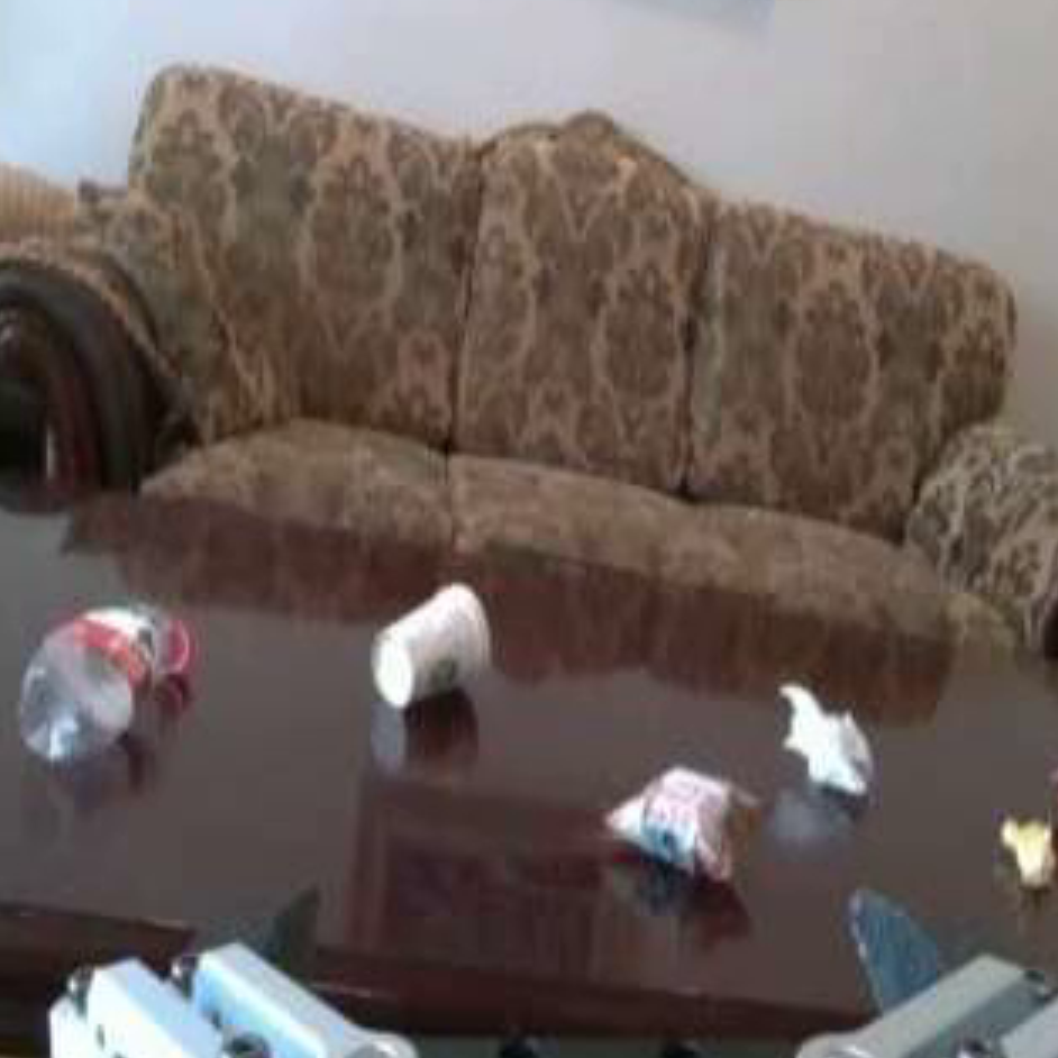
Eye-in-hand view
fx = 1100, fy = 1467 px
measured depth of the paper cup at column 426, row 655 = 101.4 centimetres
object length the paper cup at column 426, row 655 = 11.3 centimetres
